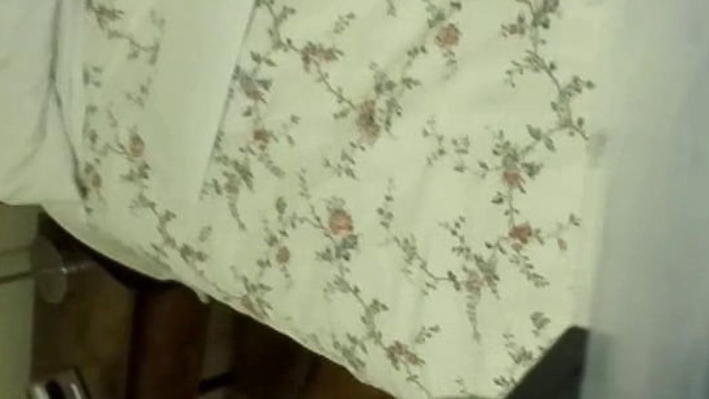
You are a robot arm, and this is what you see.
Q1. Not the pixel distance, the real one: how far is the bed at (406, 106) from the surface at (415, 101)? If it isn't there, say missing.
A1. Roughly 0.5 inches.

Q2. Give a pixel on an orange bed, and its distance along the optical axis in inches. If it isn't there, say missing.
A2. missing

